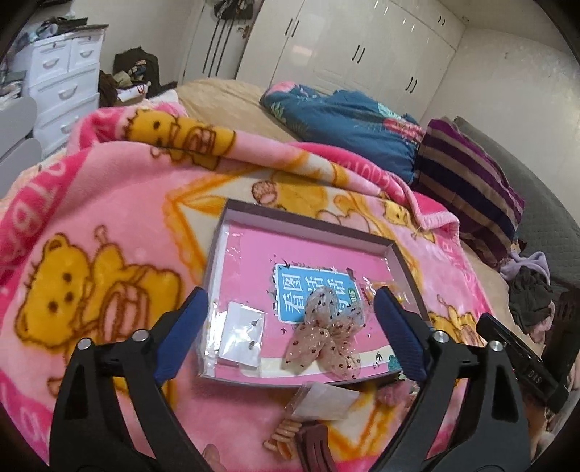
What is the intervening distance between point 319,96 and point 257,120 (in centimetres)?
33.8

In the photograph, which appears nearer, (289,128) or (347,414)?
(347,414)

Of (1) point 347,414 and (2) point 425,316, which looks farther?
(2) point 425,316

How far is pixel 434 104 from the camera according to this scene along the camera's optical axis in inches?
84.83

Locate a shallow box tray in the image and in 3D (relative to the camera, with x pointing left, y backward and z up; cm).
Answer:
[308, 224], at (-2.9, -34.2, 1.0)

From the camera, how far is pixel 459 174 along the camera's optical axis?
1.811 feet

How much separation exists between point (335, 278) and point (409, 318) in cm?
23.1

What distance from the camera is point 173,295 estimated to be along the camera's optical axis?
21.2cm

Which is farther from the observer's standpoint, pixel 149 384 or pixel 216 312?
pixel 216 312

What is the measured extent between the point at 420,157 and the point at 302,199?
48.6cm

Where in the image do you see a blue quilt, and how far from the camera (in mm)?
(348, 123), 629 mm

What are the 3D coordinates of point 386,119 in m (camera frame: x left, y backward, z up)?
(-0.322, -0.631, 0.373)

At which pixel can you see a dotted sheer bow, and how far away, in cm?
(327, 327), 22.4 cm

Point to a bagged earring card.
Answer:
(241,333)

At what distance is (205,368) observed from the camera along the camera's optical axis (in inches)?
6.36

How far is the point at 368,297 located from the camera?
0.997 ft

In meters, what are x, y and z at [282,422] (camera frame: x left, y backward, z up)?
(0.006, -0.148, -0.175)

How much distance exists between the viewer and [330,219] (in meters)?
0.424

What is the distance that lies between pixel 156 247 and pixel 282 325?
0.177 meters

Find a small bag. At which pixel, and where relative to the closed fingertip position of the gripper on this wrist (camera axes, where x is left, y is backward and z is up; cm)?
(322, 399), offset (-2.8, -1.8, -10.8)

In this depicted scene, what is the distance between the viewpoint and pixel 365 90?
85.79 inches

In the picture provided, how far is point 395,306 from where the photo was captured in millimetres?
90
